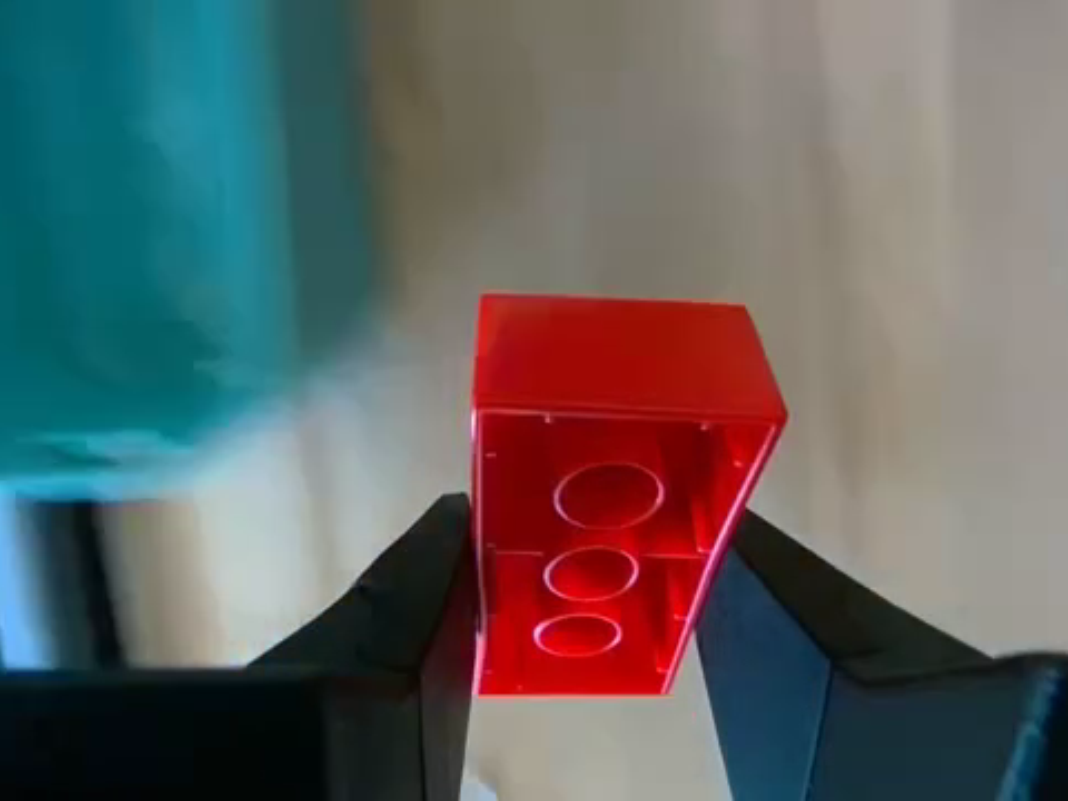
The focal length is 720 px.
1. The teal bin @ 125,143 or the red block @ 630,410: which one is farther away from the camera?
teal bin
